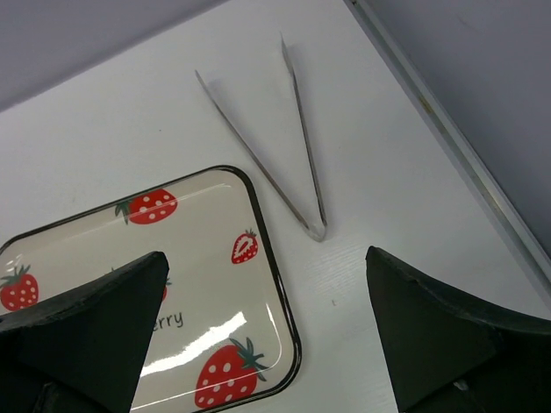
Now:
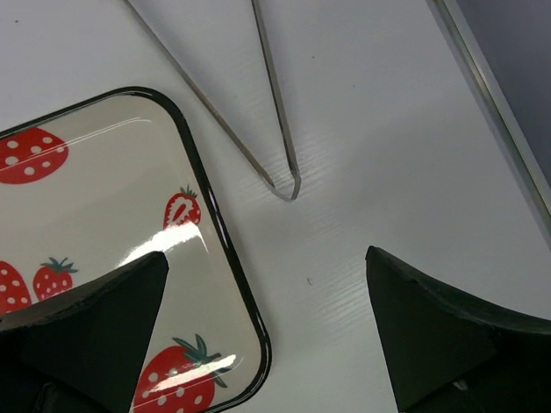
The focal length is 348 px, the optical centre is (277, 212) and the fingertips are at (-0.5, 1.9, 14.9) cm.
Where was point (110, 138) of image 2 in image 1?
[204, 196]
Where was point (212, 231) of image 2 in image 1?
[265, 260]
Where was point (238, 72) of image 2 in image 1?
[289, 156]
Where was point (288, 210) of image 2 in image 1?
[319, 250]
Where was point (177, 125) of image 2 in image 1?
[247, 189]
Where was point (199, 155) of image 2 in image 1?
[260, 209]
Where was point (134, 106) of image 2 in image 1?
[222, 177]
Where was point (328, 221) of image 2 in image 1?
[349, 258]
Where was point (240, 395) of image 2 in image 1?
[275, 387]
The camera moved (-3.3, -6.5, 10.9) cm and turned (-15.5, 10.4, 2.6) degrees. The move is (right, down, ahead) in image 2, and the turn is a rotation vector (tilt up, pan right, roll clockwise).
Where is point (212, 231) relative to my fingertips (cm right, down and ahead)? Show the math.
In image 1: (265, 260)
Lens distortion: small
Without the rotation = (265, 260) rotated by (15.5, -10.4, -2.6) degrees = (200, 167)
Shift in y = 167 - 231 = -64 px
Pixels from centre = 167 - 212 = -45 px
Depth = (focal length × move down - pixels from centre × move ahead) / shift = (348 × (-6.5) - (-45) × 10.9) / (-64) = (-2262 - (-490.5)) / (-64) = -1771.5 / (-64) = 27.7 cm
Right of the camera = (x - centre x) × depth / focal length = (212 - 277) × 27.7 / 348 = -5.2 cm
Down from the camera = (y - centre y) × depth / focal length = (231 - 212) × 27.7 / 348 = 1.5 cm
From the fingertips = (right, down, depth) - fingertips = (-5.2, 1.5, 27.7) - (-0.5, 1.9, 14.9) = (-4.7, -0.4, 12.8) cm
Between the fingers? no
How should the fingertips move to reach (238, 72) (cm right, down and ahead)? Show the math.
In image 1: (289, 156)
Lens distortion: small, but the shift is too small to rely on once the turn is undone
Depth by eye ≈ 28.0 cm
Right of the camera = (x - centre x) × depth / focal length = (238 - 277) × 28.0 / 348 = -3.1 cm
Down from the camera = (y - centre y) × depth / focal length = (72 - 212) × 28.0 / 348 = -11.3 cm
From the fingertips = (right, down, depth) - fingertips = (-3.1, -11.3, 28.0) - (-0.5, 1.9, 14.9) = (-2.6, -13.2, 13.1) cm
Between the fingers? no
